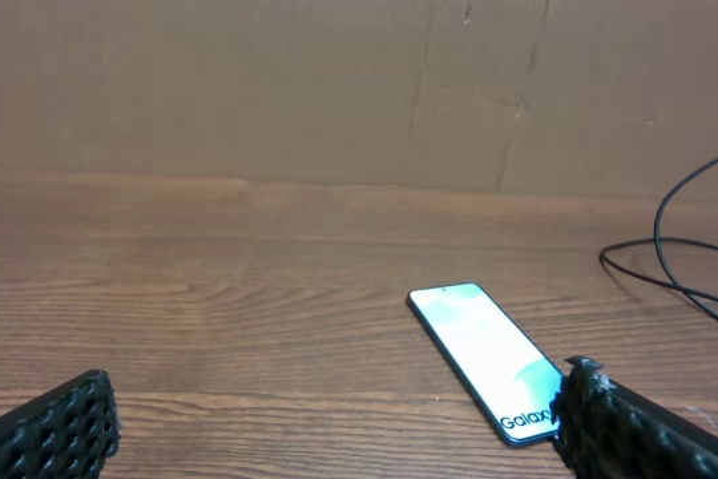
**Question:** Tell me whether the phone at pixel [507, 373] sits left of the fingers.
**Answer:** no

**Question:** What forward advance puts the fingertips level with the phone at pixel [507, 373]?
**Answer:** Looks like 172 millimeters.

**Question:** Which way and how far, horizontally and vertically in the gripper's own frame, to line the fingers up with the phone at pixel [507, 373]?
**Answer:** It's 135 millimeters right and 155 millimeters down.

